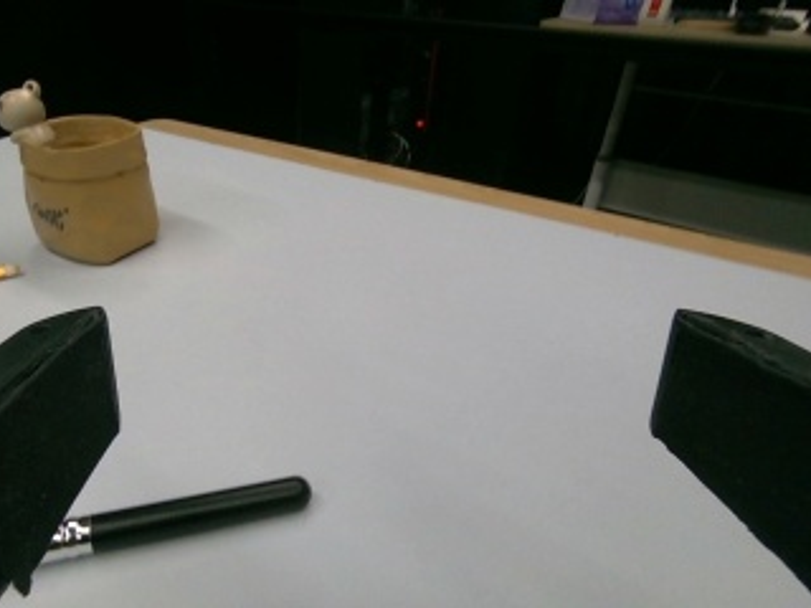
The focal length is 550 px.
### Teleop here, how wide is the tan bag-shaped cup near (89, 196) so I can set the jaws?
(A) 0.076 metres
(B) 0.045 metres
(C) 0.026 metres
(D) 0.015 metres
(A) 0.076 metres

